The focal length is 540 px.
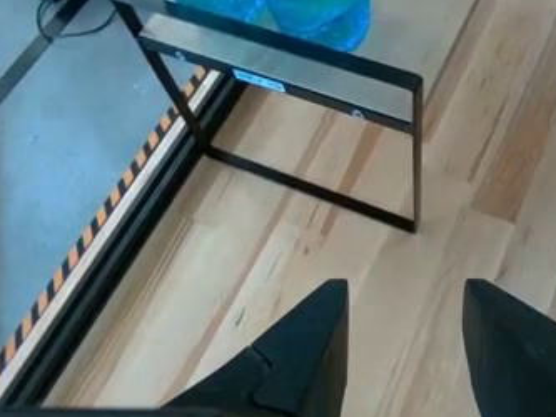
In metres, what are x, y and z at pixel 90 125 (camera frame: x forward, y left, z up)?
(1.714, 0.545, 0.246)

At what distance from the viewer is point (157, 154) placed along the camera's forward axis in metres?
0.496

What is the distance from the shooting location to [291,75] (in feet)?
1.051

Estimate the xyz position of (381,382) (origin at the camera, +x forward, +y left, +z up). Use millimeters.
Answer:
(378, -74, -124)

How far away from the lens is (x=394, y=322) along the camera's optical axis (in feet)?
1.293

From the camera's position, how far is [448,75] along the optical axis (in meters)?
0.479

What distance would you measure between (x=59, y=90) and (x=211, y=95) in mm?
1462

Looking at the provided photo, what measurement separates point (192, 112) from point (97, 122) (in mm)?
1350

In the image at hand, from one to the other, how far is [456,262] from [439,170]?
0.270 feet

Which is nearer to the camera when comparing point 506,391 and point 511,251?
point 506,391

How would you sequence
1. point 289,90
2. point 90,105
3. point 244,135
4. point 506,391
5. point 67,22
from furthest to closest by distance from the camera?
point 67,22
point 90,105
point 244,135
point 289,90
point 506,391

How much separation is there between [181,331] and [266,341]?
1.215 ft

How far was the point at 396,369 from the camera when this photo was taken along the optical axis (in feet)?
1.245

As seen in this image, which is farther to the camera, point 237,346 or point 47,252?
point 47,252

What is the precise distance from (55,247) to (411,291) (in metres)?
1.335

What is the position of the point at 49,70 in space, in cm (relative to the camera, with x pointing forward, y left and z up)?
(186.1, 71.9, 44.2)

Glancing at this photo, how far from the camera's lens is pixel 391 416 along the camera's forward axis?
0.367m

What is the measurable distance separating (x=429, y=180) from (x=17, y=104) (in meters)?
1.691

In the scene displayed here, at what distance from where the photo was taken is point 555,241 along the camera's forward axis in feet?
1.275

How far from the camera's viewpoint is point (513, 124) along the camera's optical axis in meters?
0.441

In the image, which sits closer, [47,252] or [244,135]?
[244,135]

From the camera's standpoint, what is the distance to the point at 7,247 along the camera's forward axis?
5.206 feet

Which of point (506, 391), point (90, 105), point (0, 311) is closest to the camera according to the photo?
point (506, 391)
